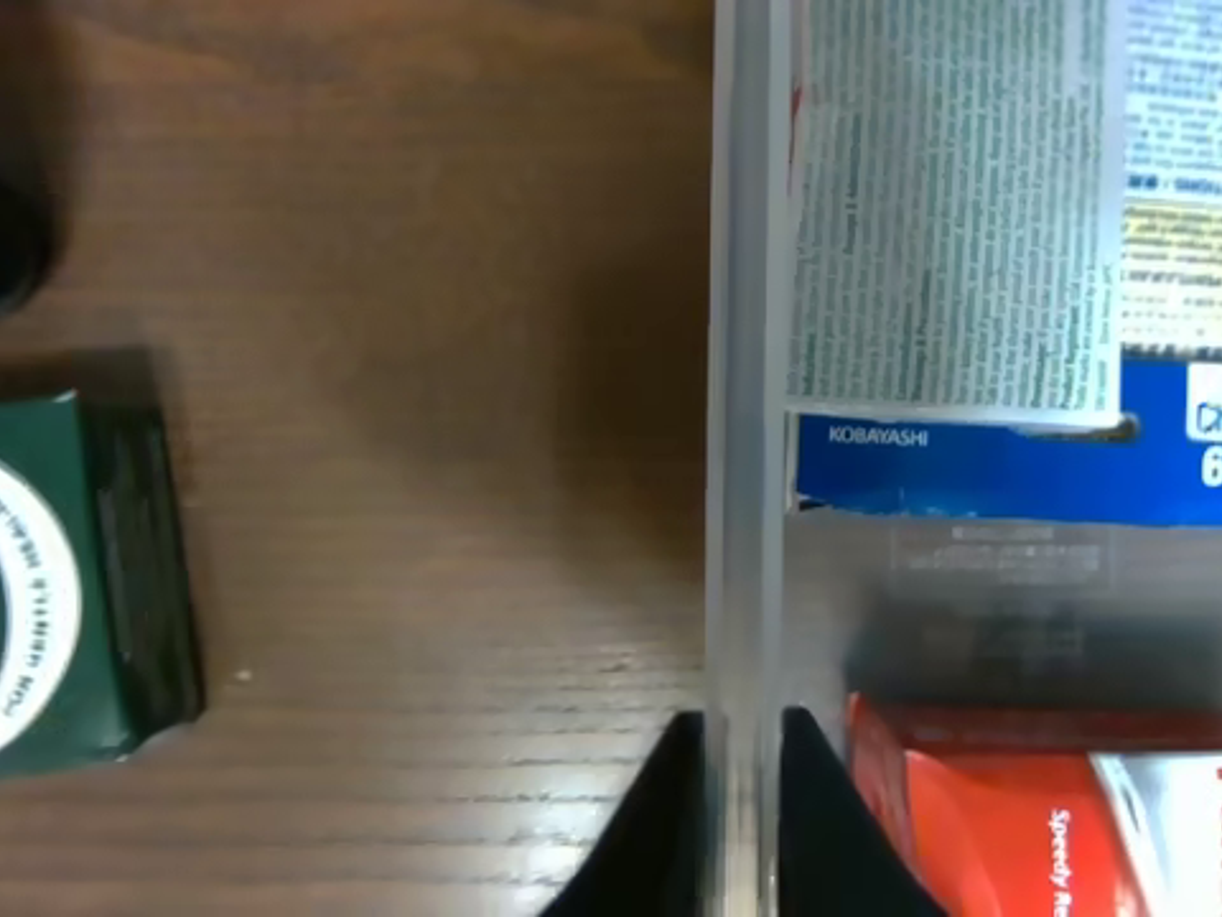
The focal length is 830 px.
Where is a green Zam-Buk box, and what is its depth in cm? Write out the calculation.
Position in the image: (47, 607)
Opposite edges: (14, 404), (55, 768)
Apparent size = √((55 - 14)² + (768 - 404)²) = 366 px
Real size ≈ 6.1 cm
Depth = focal length · real size / apparent size = 830 · 6.1 / 366 = 13.8 cm
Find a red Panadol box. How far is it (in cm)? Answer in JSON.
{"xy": [1060, 813], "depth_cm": 12.7}
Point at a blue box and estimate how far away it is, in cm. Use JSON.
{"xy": [1218, 457], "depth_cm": 14.3}
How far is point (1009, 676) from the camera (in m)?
0.17
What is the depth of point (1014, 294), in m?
0.12
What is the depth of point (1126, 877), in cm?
12.5
